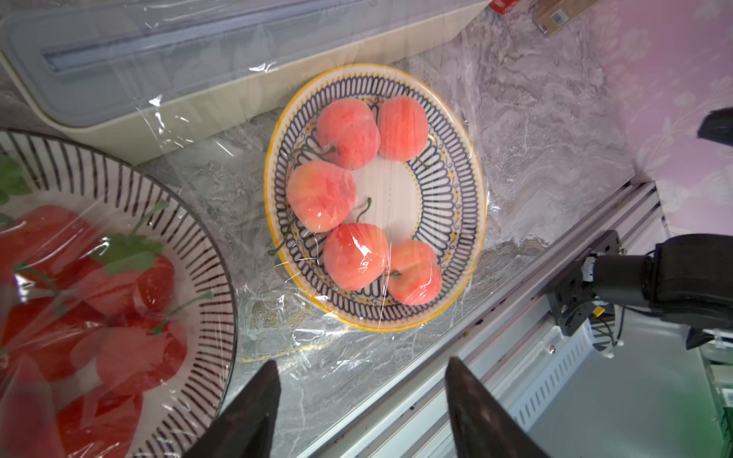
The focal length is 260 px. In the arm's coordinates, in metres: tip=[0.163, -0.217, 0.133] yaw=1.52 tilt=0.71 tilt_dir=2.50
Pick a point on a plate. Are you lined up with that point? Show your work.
Plate: at (426, 193)
Where the gripper would land if lowered straight down: (296, 307)
Offset right in the image ≈ 0.124 m
Offset up in the image ≈ 0.097 m
Image right, in the arm's axes = (cos(yaw), sin(yaw)) = (cos(1.52), sin(1.52)) = (0.051, 0.999)
Image up, in the arm's axes = (-sin(yaw), cos(yaw)) = (-0.999, 0.051)
Move = offset right × image right + offset up × image up = 0.124 × (0.051, 0.999) + 0.097 × (-0.999, 0.051) = (-0.091, 0.129) m
Target = tip + move = (0.163, -0.217) + (-0.091, 0.129) = (0.072, -0.088) m
Distance to move = √((-0.091)² + 0.129²) = 0.158 m
Lined up (within 0.02 m)? 0.158 ≥ 0.02, so no
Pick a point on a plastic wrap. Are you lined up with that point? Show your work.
Plastic wrap: at (507, 91)
Where the gripper would land if lowered straight down: (296, 307)
Offset right in the image ≈ 0.274 m
Offset up in the image ≈ 0.243 m
Image right, in the arm's axes = (cos(yaw), sin(yaw)) = (cos(1.52), sin(1.52)) = (0.051, 0.999)
Image up, in the arm's axes = (-sin(yaw), cos(yaw)) = (-0.999, 0.051)
Move = offset right × image right + offset up × image up = 0.274 × (0.051, 0.999) + 0.243 × (-0.999, 0.051) = (-0.229, 0.286) m
Target = tip + move = (0.163, -0.217) + (-0.229, 0.286) = (-0.066, 0.069) m
Distance to move = √((-0.229)² + 0.286²) = 0.366 m
Lined up (within 0.02 m)? 0.366 ≥ 0.02, so no
